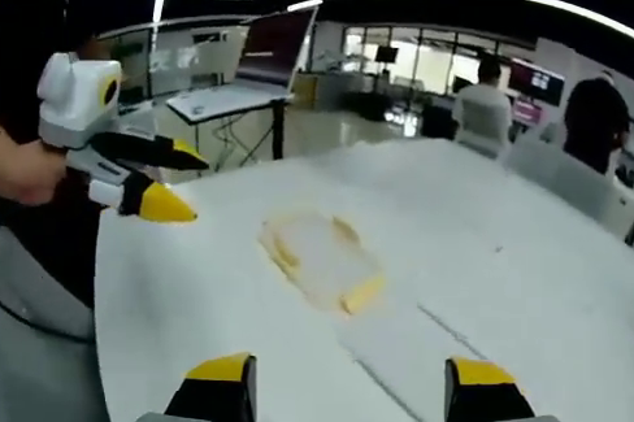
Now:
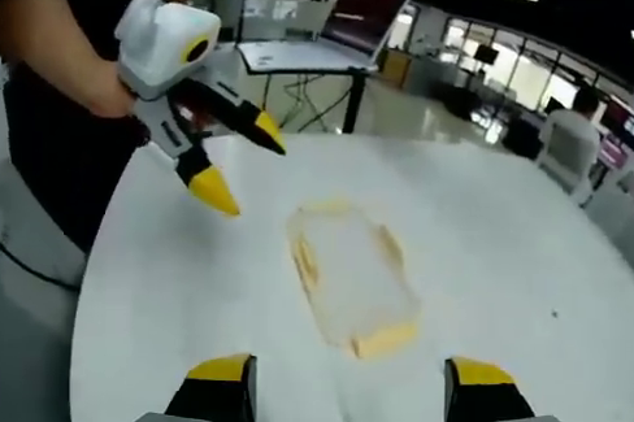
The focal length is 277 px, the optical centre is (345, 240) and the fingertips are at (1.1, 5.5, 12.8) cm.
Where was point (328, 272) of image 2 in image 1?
[303, 260]
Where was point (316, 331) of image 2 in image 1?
[309, 304]
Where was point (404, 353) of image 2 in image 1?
[383, 304]
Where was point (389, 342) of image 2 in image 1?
[368, 298]
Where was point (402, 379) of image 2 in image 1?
[388, 322]
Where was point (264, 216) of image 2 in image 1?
[235, 234]
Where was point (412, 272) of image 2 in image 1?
[369, 244]
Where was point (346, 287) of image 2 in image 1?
[321, 268]
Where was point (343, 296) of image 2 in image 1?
[321, 274]
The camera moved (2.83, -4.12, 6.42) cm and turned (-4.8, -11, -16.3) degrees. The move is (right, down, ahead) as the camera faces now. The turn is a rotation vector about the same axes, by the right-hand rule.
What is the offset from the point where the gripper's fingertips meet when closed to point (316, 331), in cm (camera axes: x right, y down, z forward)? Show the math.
In image 1: (309, 304)
Lens distortion: small
Without the rotation = (309, 304) rotated by (4.8, 11, 16.3) degrees = (349, 275)
Shift in y = 275 - 331 = -56 px
Pixels from centre = 275 - 240 = 35 px
Depth = (focal length * move down - pixels from centre * move ahead) / shift = (277 * (-4.12) - 35 * 6.42) / (-56) = (-1141.24 - 224.7) / (-56) = -1365.94 / (-56) = 24.4 cm
Right of the camera ≈ -2.6 cm
Down from the camera ≈ 8.4 cm
Offset = (right, down, depth) - fingertips = (-2.6, 8.4, 24.4) - (1.1, 5.5, 12.8) = (-3.7, 2.9, 11.6) cm
Would the fingertips close on that exact spot? no
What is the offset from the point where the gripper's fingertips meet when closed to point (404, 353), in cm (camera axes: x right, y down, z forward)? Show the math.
In image 1: (383, 304)
Lens distortion: too large to triangulate
Depth by eye ≈ 23.4 cm
Right of the camera ≈ 5.4 cm
Down from the camera ≈ 10.4 cm
Offset = (right, down, depth) - fingertips = (5.4, 10.4, 23.4) - (1.1, 5.5, 12.8) = (4.3, 4.9, 10.6) cm
Would the fingertips close on that exact spot? no
